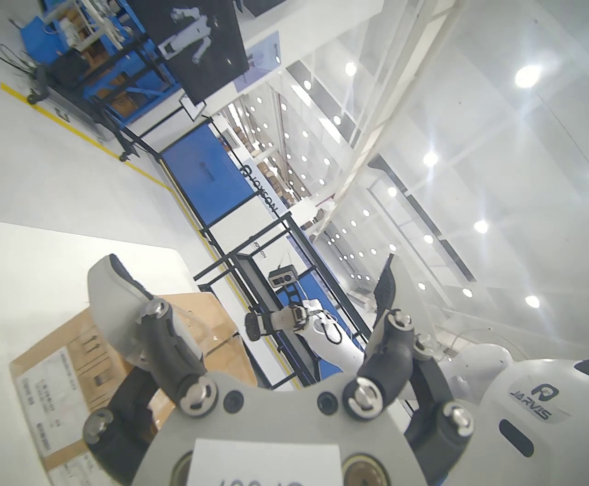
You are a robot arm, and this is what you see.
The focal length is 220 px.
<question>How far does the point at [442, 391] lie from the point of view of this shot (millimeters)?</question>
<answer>Approx. 72 mm.</answer>
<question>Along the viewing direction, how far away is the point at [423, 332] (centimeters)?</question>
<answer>Approx. 8.2 cm.</answer>
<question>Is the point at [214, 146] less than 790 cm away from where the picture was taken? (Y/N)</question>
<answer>Y.</answer>
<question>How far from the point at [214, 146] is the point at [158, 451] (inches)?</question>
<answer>Approx. 154.4 in.</answer>
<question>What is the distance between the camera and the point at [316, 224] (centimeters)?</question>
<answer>Approx. 651.0 cm.</answer>
